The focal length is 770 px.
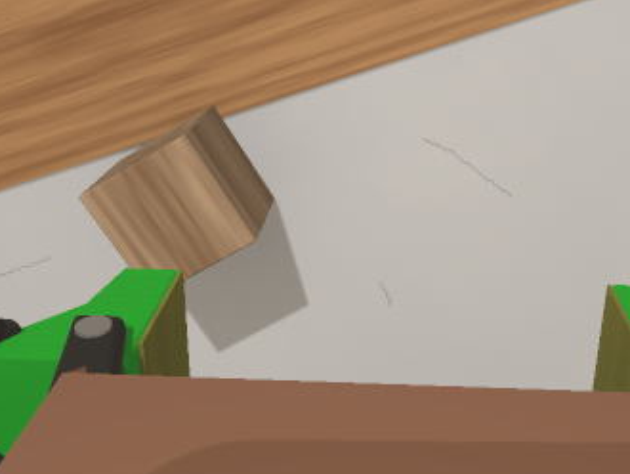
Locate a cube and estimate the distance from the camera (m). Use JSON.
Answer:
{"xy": [182, 199], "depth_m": 0.184}

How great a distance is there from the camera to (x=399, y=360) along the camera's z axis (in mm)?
232

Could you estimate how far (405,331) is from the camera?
0.228m

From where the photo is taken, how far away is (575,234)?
21.1 centimetres

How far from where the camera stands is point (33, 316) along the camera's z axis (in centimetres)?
23.7

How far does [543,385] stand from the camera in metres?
0.231

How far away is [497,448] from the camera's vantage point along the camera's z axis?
0.061 metres
